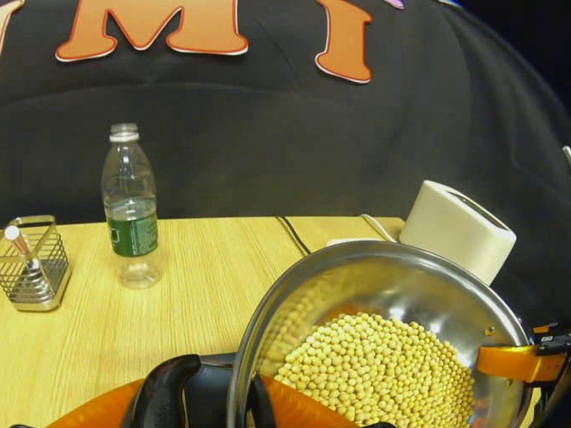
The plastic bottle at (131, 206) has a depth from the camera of 10.2 inches.
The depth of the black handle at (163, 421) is 2.7 inches.
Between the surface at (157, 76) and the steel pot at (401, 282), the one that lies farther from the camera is the surface at (157, 76).
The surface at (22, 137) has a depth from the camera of 13.3 inches.
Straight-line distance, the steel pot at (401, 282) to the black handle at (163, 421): 9.1 inches.
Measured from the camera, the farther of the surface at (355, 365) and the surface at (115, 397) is the surface at (355, 365).
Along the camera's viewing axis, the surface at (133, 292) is 11.2 inches out.
